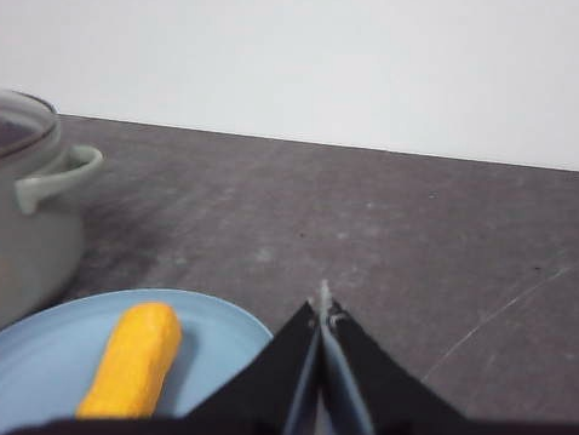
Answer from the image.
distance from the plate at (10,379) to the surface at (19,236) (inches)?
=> roughly 3.5 inches
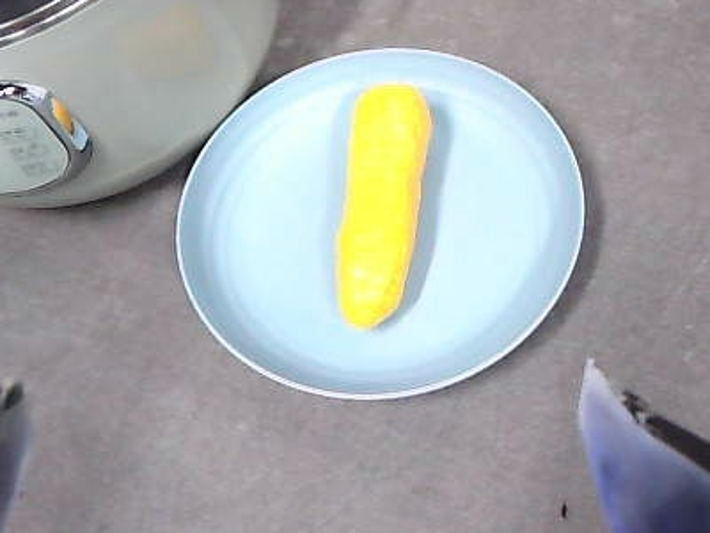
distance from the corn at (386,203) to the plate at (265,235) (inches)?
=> roughly 2.9 inches
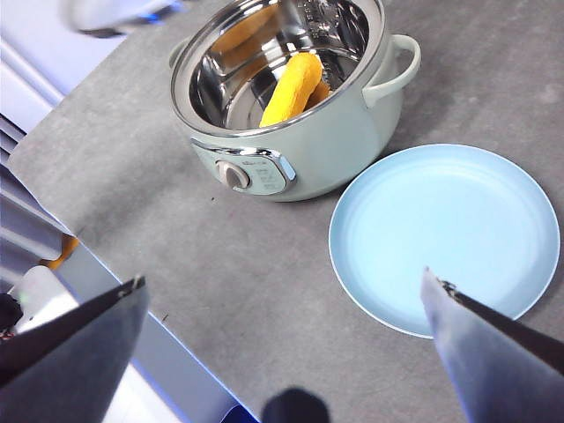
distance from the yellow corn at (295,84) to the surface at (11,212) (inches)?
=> roughly 56.3 inches
